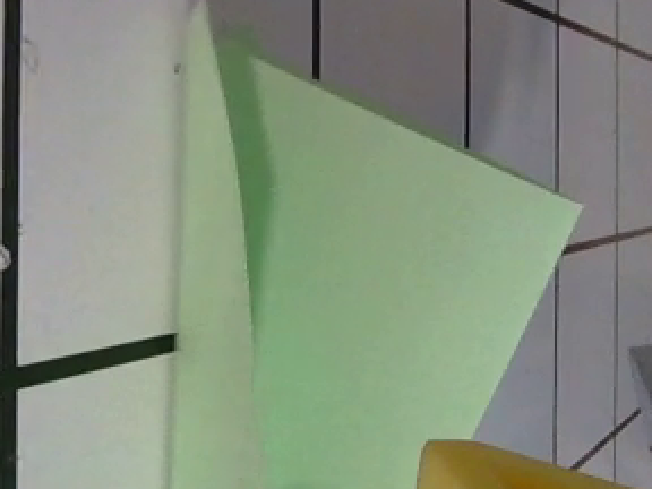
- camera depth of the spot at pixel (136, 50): 17.1 centimetres
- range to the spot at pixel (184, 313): 18.7 centimetres
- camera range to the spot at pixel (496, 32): 33.8 centimetres
